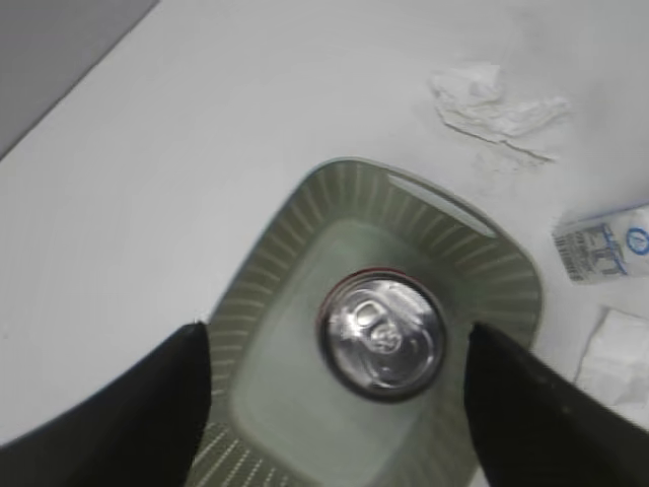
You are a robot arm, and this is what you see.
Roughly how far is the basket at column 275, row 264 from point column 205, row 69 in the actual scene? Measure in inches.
About 6.5 inches.

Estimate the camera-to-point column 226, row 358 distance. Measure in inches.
Its depth is about 12.4 inches.

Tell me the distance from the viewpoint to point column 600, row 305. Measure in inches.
13.6 inches or so.

